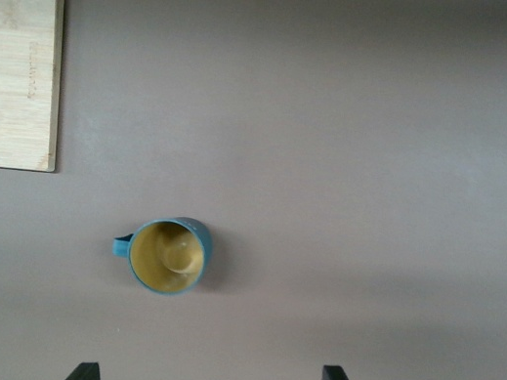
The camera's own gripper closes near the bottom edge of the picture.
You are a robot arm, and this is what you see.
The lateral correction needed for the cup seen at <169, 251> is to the left.
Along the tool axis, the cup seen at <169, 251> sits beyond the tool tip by 33.4 cm.
